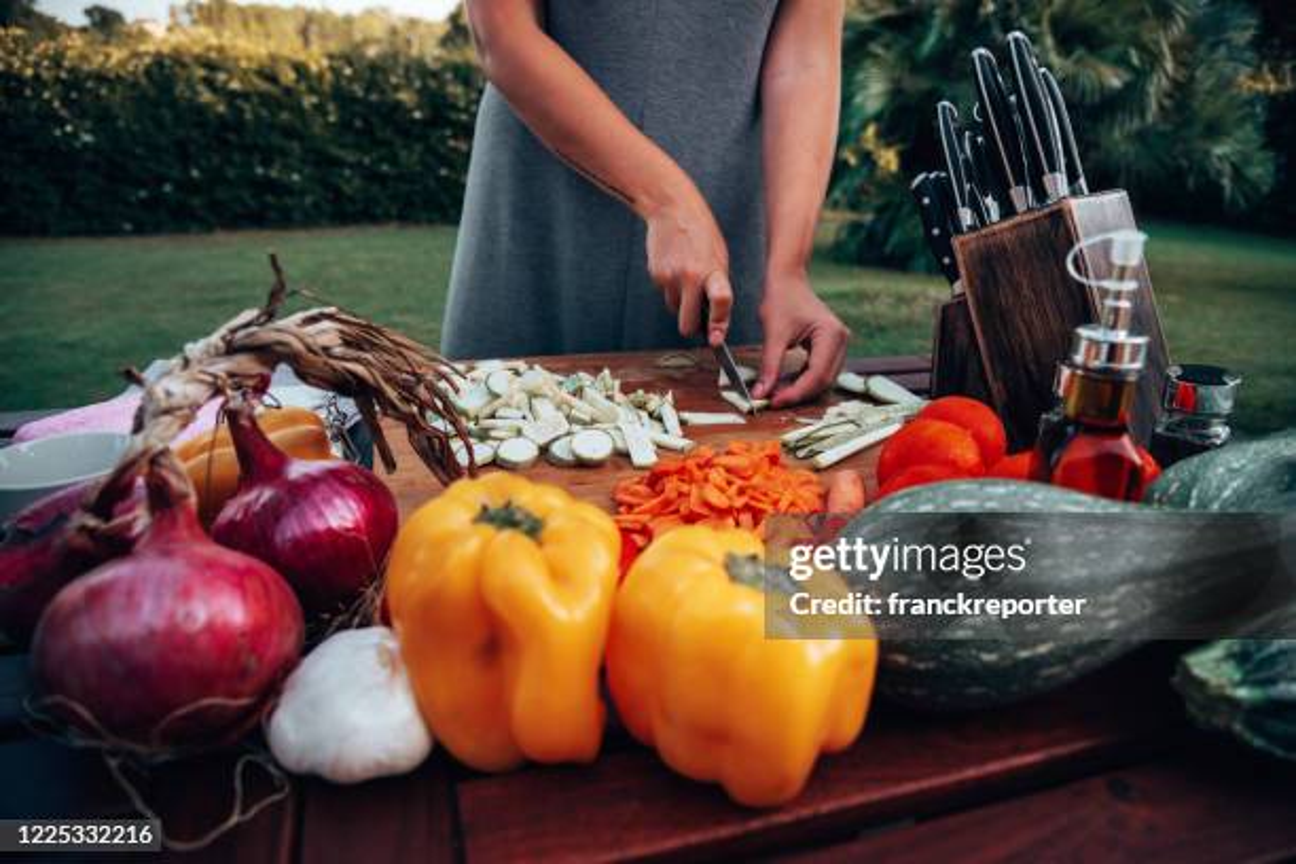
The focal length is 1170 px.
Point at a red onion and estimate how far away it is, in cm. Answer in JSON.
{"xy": [168, 634], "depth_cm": 42.5}
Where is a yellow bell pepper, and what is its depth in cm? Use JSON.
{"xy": [507, 619], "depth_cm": 44.8}
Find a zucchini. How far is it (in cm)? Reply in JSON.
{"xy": [1057, 566], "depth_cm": 48.1}
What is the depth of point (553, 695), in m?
0.449
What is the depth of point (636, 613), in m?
0.453
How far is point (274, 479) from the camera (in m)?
0.527
